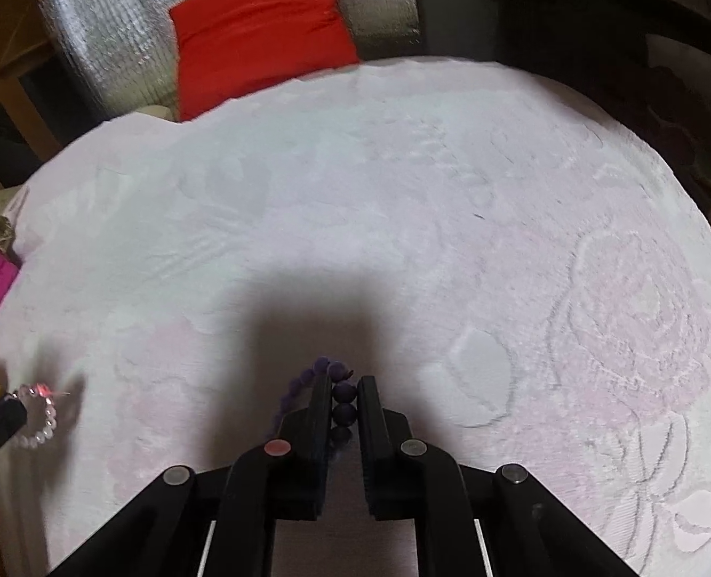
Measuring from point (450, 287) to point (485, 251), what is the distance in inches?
1.31

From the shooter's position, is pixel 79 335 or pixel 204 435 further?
pixel 79 335

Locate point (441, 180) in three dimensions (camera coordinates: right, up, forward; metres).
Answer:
(0.062, 0.078, 0.222)

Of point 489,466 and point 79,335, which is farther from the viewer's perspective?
point 79,335

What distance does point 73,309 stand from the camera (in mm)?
235

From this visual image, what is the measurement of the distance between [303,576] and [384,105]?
38.6 centimetres

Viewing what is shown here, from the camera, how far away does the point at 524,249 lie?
0.580 ft

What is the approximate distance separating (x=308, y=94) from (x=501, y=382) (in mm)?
409

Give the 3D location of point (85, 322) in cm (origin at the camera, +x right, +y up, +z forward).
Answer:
(-23.9, -2.8, 21.8)

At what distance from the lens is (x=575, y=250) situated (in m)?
0.17

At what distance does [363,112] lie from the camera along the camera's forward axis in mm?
308

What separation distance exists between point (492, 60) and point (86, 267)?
3.423ft

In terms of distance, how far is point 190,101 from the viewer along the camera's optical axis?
21.78 inches

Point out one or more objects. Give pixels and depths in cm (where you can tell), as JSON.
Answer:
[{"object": "pink bracelet", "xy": [48, 419]}, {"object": "dark purple bead bracelet", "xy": [343, 411]}, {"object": "bedspread", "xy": [388, 217], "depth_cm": 21.0}]

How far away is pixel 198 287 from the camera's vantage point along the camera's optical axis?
0.670 feet

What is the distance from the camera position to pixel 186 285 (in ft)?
0.68

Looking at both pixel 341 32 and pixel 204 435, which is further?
pixel 341 32

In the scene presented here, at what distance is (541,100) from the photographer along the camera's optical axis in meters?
0.28
